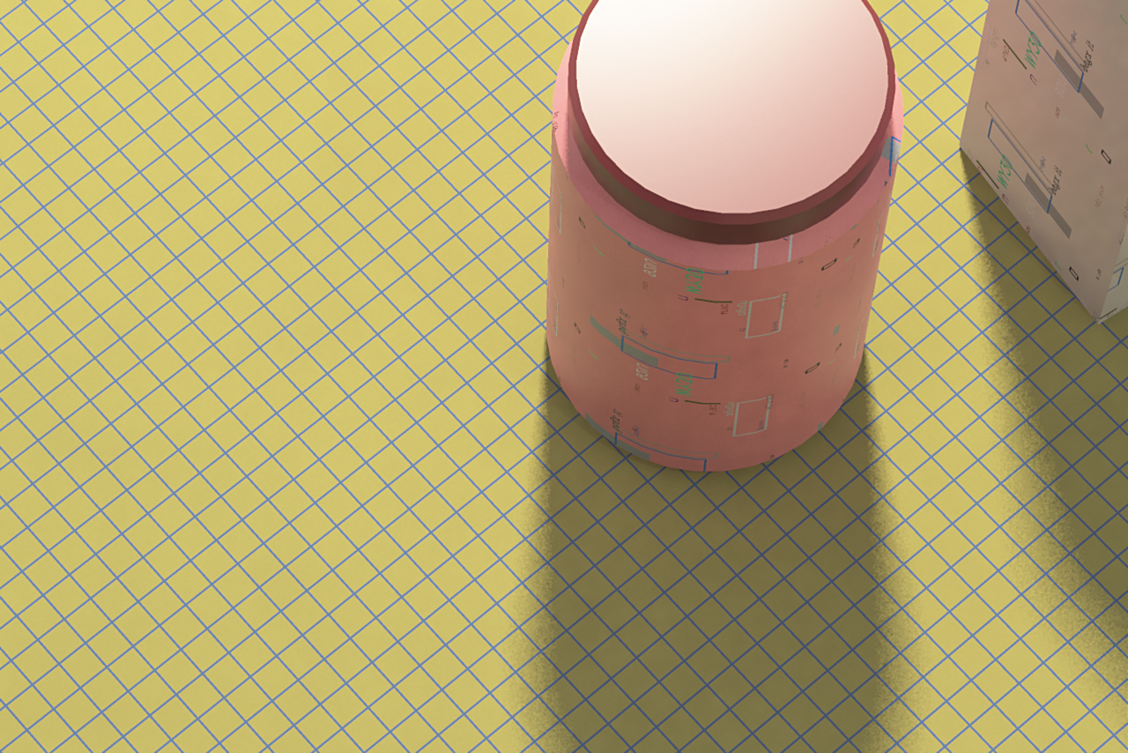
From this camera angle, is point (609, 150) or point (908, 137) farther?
point (908, 137)

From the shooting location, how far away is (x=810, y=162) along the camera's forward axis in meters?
1.086

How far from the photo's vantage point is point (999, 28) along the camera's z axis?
118.4 cm

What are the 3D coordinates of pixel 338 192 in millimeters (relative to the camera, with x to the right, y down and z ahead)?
(-61, -50, 1247)

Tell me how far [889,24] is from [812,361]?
0.145 meters

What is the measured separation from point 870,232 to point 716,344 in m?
0.048

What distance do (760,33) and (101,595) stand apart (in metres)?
0.239

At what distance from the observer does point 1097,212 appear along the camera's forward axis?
1192 millimetres

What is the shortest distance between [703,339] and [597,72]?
0.078m

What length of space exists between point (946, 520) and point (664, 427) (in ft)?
0.270

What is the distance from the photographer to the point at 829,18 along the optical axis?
1.102 meters

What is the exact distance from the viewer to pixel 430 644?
1.194 metres

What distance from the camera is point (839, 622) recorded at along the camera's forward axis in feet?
3.933

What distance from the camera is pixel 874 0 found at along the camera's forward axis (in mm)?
1274

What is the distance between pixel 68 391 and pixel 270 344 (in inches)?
2.16

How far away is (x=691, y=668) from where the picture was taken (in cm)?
119.3

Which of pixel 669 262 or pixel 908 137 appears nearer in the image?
pixel 669 262

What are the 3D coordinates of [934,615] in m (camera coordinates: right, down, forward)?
(0.096, 0.062, 1.200)

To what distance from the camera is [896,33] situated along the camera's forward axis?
4.165 feet

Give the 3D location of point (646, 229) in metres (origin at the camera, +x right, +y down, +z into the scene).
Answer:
(0.020, -0.035, 1.097)
